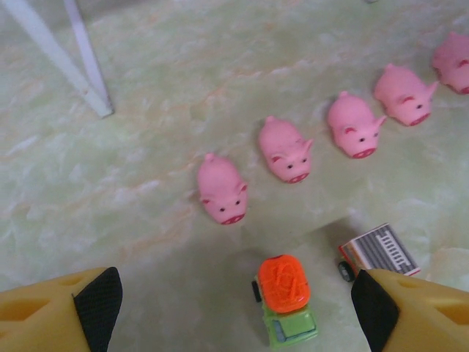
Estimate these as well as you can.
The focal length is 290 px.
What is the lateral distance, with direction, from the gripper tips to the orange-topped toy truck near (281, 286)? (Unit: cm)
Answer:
From here, 2.3 centimetres right.
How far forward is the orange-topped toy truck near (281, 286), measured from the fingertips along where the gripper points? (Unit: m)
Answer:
Around 0.037 metres forward.
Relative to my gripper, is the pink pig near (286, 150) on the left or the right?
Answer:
Should be right.
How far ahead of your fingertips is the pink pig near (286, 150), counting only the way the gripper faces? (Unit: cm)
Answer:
The pink pig near (286, 150): 11.3 centimetres.
